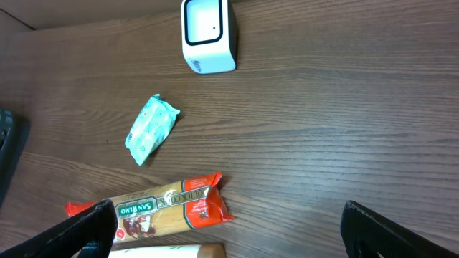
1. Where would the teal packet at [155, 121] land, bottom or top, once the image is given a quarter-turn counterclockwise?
bottom
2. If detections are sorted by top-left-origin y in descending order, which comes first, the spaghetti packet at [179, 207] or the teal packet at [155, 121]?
the spaghetti packet
